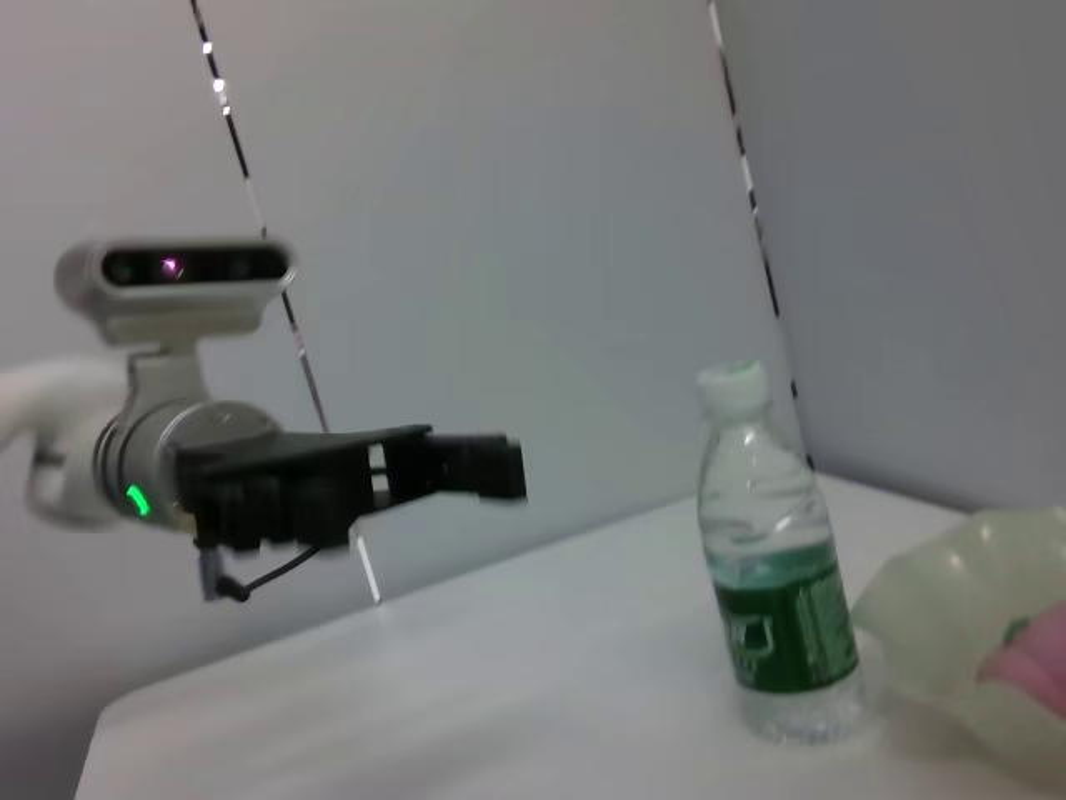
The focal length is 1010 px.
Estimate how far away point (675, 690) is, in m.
0.553
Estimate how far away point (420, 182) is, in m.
0.798
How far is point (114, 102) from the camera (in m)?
0.735
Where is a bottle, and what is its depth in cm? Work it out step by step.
Pixel: (763, 517)
Endpoints: (731, 366), (810, 742)
Size in the image = sqrt((810 - 731)^2 + (742 - 366)^2) = 384 px
True size: about 17.8 cm
Distance = focal length * true size / size in the image = 1010 * 17.8 / 384 = 46.8 cm
